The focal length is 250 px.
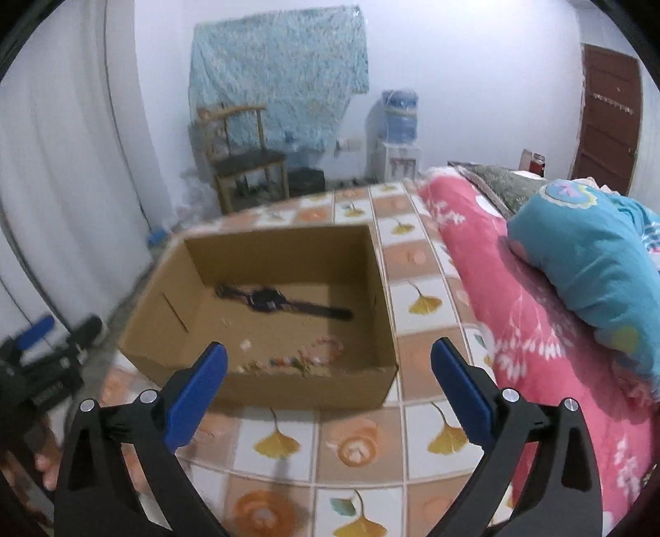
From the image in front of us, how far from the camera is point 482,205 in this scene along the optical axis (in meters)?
0.535

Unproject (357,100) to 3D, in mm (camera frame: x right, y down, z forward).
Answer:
(224, -1247, 1524)

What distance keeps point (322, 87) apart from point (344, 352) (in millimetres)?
1829

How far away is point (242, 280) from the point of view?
42.7 centimetres

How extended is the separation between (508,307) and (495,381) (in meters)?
0.120

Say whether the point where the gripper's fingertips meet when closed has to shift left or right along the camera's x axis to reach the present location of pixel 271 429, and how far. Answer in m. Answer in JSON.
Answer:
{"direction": "left", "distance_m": 0.067}

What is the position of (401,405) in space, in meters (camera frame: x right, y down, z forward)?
(0.090, 0.158, 0.266)

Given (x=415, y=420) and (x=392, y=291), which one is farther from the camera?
(x=392, y=291)

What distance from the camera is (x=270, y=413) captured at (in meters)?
0.272

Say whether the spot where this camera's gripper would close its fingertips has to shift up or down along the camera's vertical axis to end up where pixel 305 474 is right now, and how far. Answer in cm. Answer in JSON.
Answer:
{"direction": "down", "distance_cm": 18.3}

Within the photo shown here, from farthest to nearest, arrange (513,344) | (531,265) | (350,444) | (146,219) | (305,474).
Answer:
(146,219), (531,265), (513,344), (350,444), (305,474)

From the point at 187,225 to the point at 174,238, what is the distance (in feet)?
2.829

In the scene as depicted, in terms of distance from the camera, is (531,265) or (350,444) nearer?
(350,444)

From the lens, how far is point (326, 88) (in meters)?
1.472

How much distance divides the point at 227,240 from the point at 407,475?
0.403 meters

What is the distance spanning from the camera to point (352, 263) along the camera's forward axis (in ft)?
1.302

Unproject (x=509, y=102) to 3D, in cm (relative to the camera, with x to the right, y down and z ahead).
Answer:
(150.8, -140.7, 132.3)

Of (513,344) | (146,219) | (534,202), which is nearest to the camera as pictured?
(513,344)

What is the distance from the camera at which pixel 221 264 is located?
405 mm

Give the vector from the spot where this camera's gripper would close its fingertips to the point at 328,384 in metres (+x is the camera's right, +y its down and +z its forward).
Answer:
(0.000, 0.063, 0.083)

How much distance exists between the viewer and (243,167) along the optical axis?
1.185 metres

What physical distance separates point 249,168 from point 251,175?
0.728 m

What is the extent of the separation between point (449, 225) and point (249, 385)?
1.672 feet

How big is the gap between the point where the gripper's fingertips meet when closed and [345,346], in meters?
0.220

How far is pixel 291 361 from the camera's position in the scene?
0.324 metres

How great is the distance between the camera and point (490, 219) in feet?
1.607

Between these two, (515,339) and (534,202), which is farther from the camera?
(534,202)
